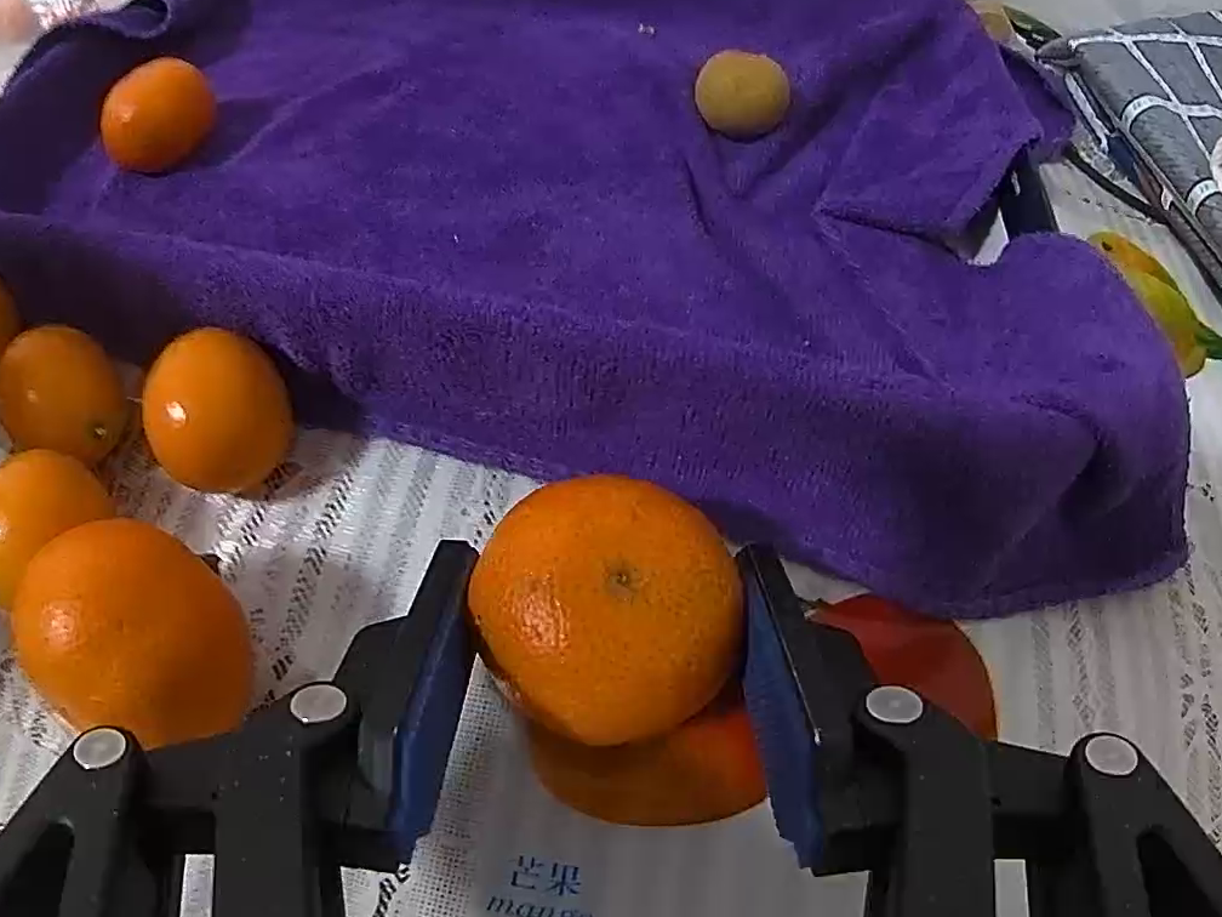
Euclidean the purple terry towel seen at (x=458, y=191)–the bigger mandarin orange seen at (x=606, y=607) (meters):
0.13
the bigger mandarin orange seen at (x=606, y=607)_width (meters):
0.04
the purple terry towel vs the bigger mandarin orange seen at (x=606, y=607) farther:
purple terry towel
